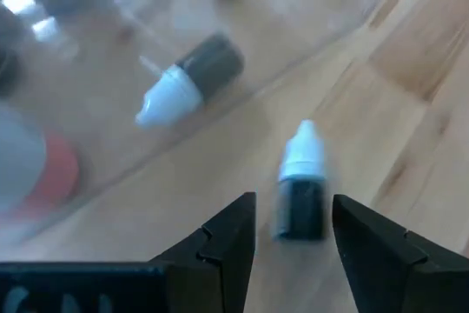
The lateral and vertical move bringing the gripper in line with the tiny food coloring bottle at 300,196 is 0.000 meters right and 0.005 meters up.
